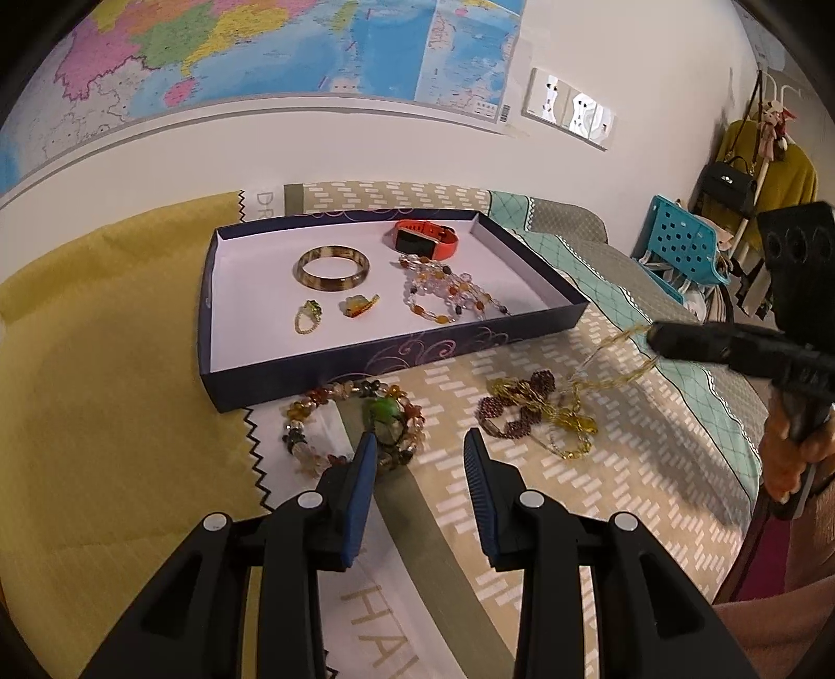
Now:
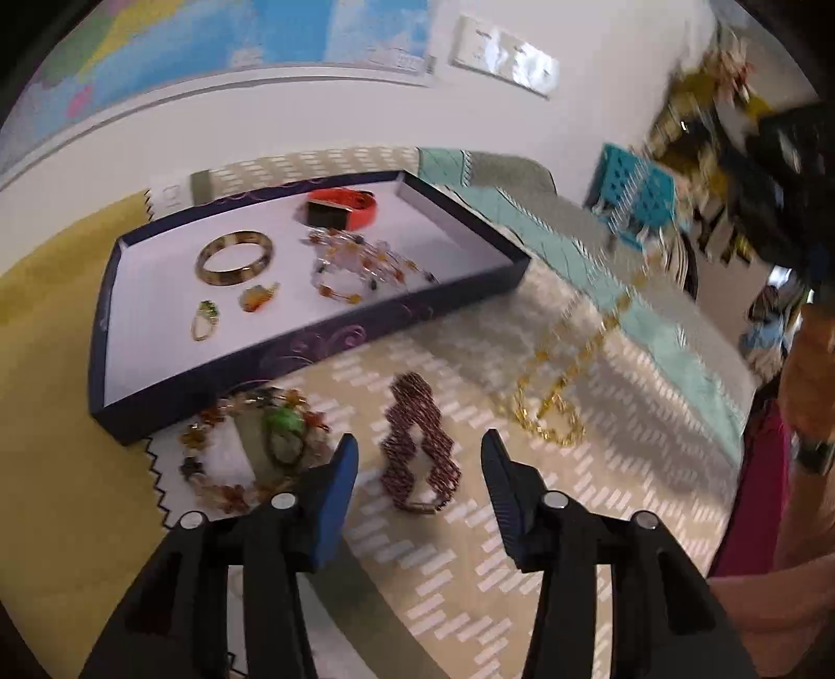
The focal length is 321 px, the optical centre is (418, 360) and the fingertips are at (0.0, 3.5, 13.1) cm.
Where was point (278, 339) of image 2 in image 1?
[376, 343]
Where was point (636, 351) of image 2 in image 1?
[670, 391]
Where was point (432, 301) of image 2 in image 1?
[506, 329]
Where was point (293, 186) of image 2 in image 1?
[384, 213]
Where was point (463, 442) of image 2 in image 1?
[536, 445]
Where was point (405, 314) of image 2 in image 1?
[485, 337]
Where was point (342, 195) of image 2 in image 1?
[425, 227]
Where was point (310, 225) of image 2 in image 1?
[398, 250]
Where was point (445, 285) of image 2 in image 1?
[516, 318]
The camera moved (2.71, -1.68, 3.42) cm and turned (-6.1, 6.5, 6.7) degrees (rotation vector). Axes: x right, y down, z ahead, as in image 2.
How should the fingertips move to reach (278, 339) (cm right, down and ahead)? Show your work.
In image 1: (376, 343)
Lens distortion: too large to triangulate
Estimated depth ≈ 13.6 cm
Right of the camera ≈ -6.4 cm
Down from the camera ≈ -1.0 cm
Offset = (right, down, depth) − fingertips = (-6.4, -1.0, 13.6) − (0.0, 3.5, 13.1) = (-6.4, -4.5, 0.5) cm
Would closing now pinch that exact spot? no
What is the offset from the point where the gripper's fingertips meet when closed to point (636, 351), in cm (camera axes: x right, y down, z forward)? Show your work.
In image 1: (670, 391)
Lens distortion: too large to triangulate
Estimated depth ≈ 23.3 cm
Right of the camera ≈ 19.0 cm
Down from the camera ≈ -0.8 cm
Offset = (right, down, depth) − fingertips = (19.0, -0.8, 23.3) − (0.0, 3.5, 13.1) = (19.0, -4.3, 10.2) cm
Would closing now pinch that exact spot? no
